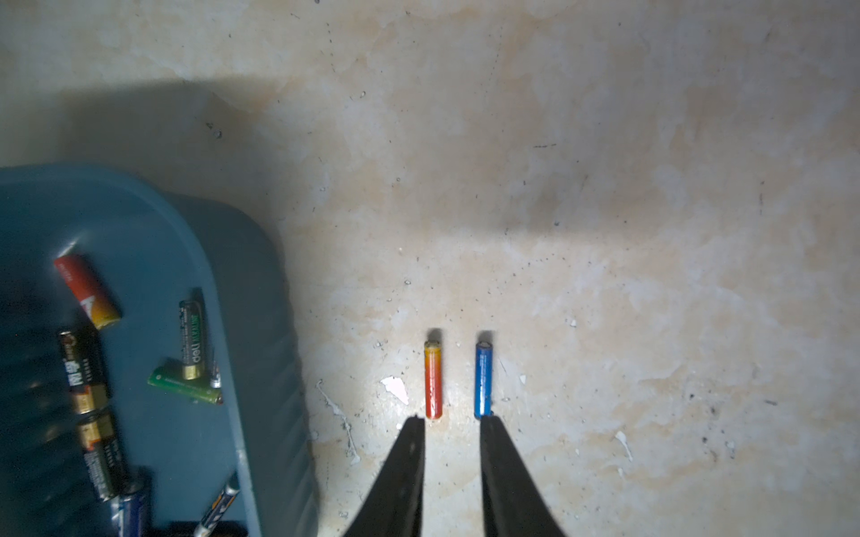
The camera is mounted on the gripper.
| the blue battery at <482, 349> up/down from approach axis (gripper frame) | 30 mm down |
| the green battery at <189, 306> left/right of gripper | left |
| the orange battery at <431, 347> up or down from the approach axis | down |
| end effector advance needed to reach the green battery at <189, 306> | 81 mm |
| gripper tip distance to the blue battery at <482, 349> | 82 mm |
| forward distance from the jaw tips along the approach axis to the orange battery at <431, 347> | 73 mm |
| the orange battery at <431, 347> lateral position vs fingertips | 5 mm left |
